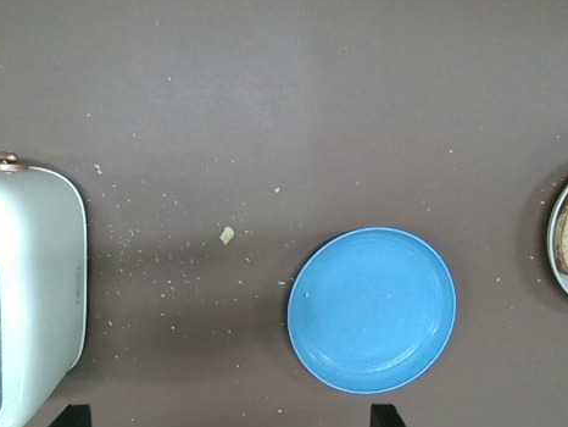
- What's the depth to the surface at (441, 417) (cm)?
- In camera coordinates, the surface at (441, 417) has a depth of 59.5 centimetres.
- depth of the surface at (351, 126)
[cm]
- The estimated depth of the surface at (351, 126) from the camera is 53.6 centimetres.
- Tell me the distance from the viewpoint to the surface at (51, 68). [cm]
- The surface at (51, 68) is at a depth of 48.4 centimetres.
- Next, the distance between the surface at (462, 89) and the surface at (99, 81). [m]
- The distance from the surface at (462, 89) to the surface at (99, 81) is 0.400 metres.
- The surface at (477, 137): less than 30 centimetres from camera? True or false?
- false
